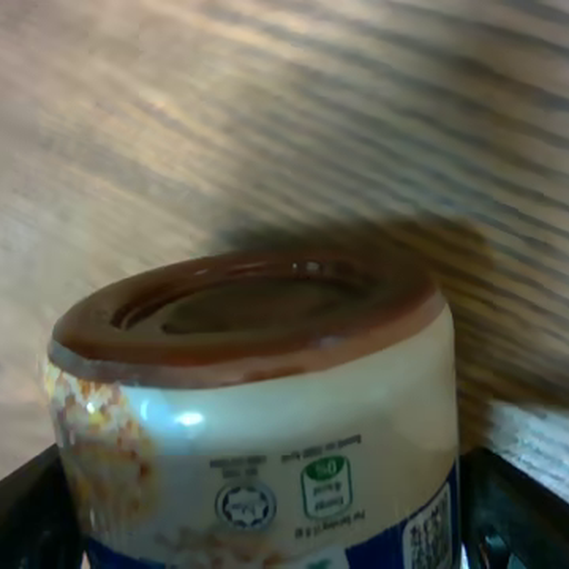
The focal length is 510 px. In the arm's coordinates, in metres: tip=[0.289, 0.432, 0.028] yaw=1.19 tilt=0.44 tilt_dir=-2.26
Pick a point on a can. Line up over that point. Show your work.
Can: at (258, 413)
Going straight down, the gripper lands at: (345, 387)
Error right in the image ≈ 0.007 m (measured in the arm's xy plane; from this camera angle, the point appears left of the landing spot)
Error up in the image ≈ 0.028 m (measured in the arm's xy plane; from this camera angle, the point appears below the landing spot)
Image right, in the arm's axes = (cos(yaw), sin(yaw)) = (cos(1.19), sin(1.19)) = (0.372, 0.928)
Image up, in the arm's axes = (-sin(yaw), cos(yaw)) = (-0.928, 0.372)
Move = error right * image right + error up * image up = 0.007 * (0.372, 0.928) + 0.028 * (-0.928, 0.372) = (-0.023, 0.017) m
Target = tip + move = (0.289, 0.432) + (-0.023, 0.017) = (0.266, 0.449) m
Length of the move = sqrt((-0.023)^2 + 0.017^2) = 0.029 m
Lined up before moving (within 0.02 m)? 0.029 >= 0.02, so no
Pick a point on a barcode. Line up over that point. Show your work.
Barcode: at (432, 522)
Going straight down, the gripper lands at: (345, 387)
Error right in the image ≈ 0.027 m
Error up in the image ≈ 0.005 m (measured in the arm's xy plane; from this camera angle, the point appears below the landing spot)
Image right, in the arm's axes = (cos(yaw), sin(yaw)) = (cos(1.19), sin(1.19)) = (0.372, 0.928)
Image up, in the arm's axes = (-sin(yaw), cos(yaw)) = (-0.928, 0.372)
Move = error right * image right + error up * image up = 0.027 * (0.372, 0.928) + 0.005 * (-0.928, 0.372) = (0.005, 0.027) m
Target = tip + move = (0.289, 0.432) + (0.005, 0.027) = (0.294, 0.459) m
Length of the move = sqrt(0.005^2 + 0.027^2) = 0.027 m
Lined up before moving (within 0.02 m)? 0.027 >= 0.02, so no
